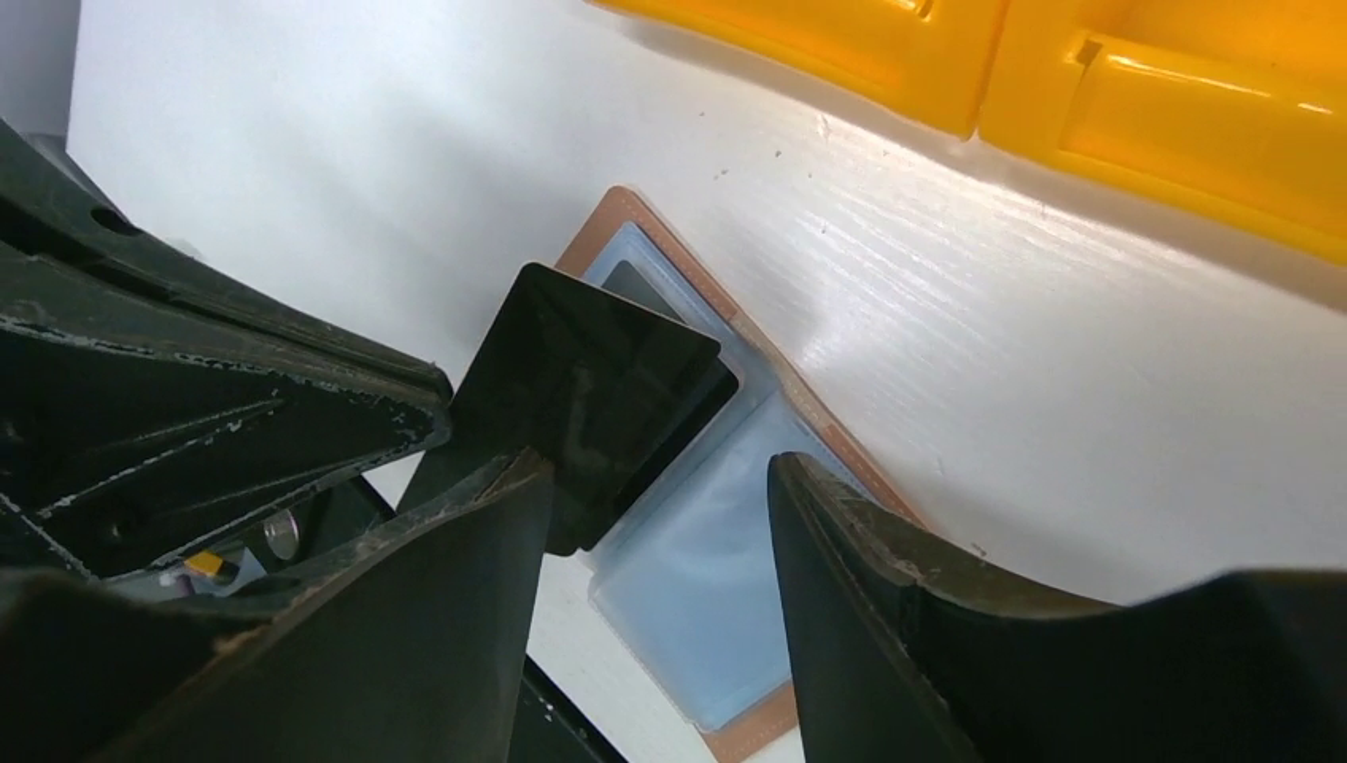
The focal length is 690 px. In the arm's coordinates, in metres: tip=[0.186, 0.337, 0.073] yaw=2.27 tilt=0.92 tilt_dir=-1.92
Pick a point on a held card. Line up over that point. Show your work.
Held card: pixel (596, 383)
Spot straight below the gripper: (763, 426)
Offset right in the picture ~ -0.023 m
Offset up in the picture ~ 0.014 m
Picture right, in the arm's axes = (cos(yaw), sin(yaw)) = (cos(2.27), sin(2.27)) = (-0.644, 0.765)
Picture up, in the arm's axes = (-sin(yaw), cos(yaw)) = (-0.765, -0.644)
Move = offset right * picture right + offset up * picture up = -0.023 * (-0.644, 0.765) + 0.014 * (-0.765, -0.644) = (0.004, -0.027) m
Target = tip + move = (0.186, 0.337) + (0.004, -0.027) = (0.190, 0.310) m
Length of the move = sqrt(0.004**2 + (-0.027)**2) = 0.027 m
Lined up already (within 0.02 m)? 0.027 >= 0.02, so no
